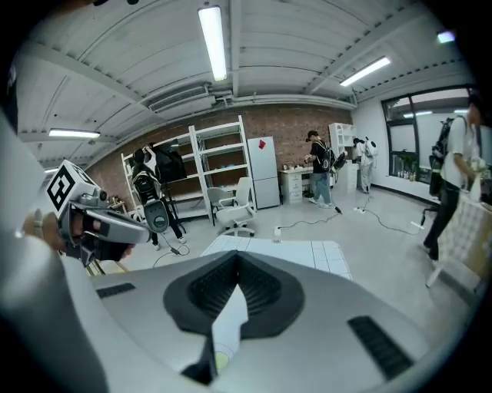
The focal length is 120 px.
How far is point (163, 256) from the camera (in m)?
1.403
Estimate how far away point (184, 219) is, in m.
2.540
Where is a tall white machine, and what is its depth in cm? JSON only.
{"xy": [262, 160], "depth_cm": 221.4}
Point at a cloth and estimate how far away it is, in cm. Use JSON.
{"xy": [320, 178], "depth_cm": 193.3}
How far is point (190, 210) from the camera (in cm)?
268.1
